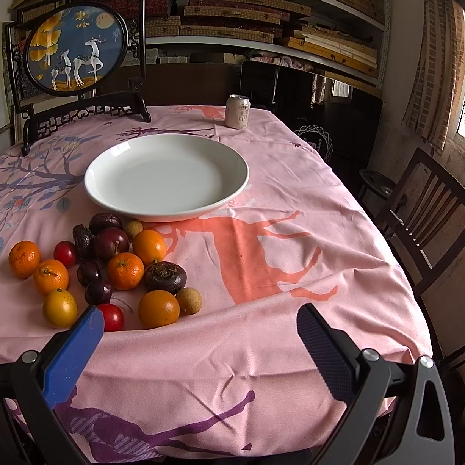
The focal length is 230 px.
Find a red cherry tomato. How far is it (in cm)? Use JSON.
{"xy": [64, 253], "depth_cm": 22.4}
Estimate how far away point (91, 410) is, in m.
0.131
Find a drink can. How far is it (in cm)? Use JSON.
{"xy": [239, 104], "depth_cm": 52.7}
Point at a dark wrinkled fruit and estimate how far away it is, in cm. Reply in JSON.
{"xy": [163, 276], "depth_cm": 21.4}
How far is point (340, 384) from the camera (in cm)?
6.1
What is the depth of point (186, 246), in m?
0.270
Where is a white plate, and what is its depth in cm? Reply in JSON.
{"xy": [152, 178], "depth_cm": 36.1}
